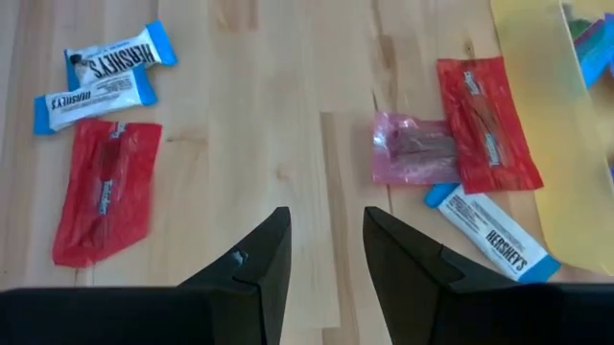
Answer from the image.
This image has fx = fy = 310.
1. How far sideways must you move the gripper to be aligned with the red packet at <104, 190>? Measure in centimeters.
15.7 left
2. How far away from the viewer does the red packet at <104, 190> sit? Measure in centimeters. Leave out the unit.
22.5
